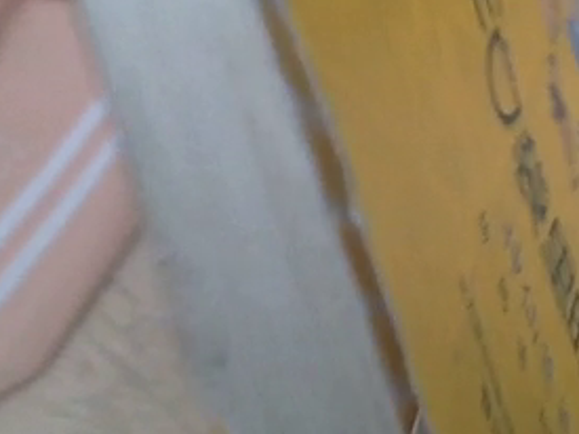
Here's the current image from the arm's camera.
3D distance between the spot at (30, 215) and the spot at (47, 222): 0.7 cm
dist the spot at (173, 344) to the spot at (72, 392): 3.8 cm
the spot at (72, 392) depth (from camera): 28.3 cm
